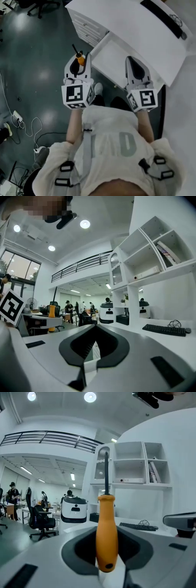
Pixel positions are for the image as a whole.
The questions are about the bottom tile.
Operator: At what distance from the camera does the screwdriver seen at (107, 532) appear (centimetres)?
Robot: ~7.2cm
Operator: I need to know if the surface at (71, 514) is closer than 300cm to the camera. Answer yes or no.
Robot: yes
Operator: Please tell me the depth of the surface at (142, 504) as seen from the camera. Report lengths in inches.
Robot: ~40.9in
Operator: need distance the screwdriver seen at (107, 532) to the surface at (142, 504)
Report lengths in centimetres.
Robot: ~127.4cm
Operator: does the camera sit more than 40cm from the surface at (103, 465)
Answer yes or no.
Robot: yes
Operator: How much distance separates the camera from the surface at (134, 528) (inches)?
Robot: ~23.6in
